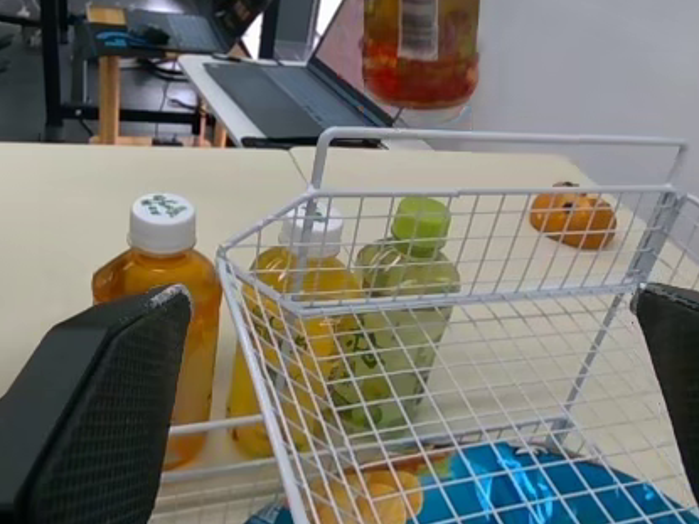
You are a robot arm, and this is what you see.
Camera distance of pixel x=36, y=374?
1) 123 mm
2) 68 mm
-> 2) 68 mm
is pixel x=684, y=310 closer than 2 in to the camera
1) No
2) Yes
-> 1) No
